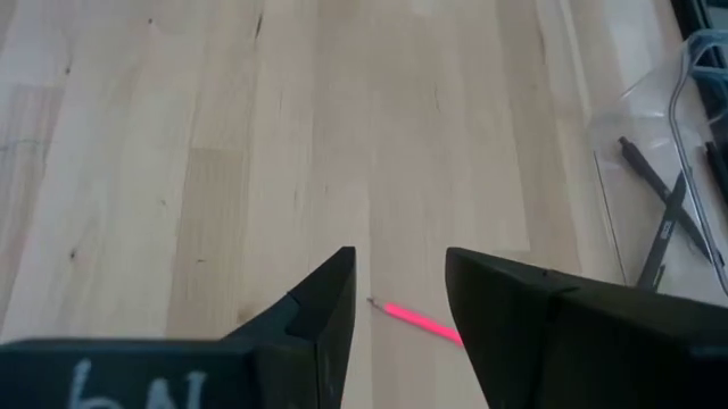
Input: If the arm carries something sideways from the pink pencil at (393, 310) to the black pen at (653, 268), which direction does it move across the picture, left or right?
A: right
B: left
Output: A
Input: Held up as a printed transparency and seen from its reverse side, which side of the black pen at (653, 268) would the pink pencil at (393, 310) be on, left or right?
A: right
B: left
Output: A
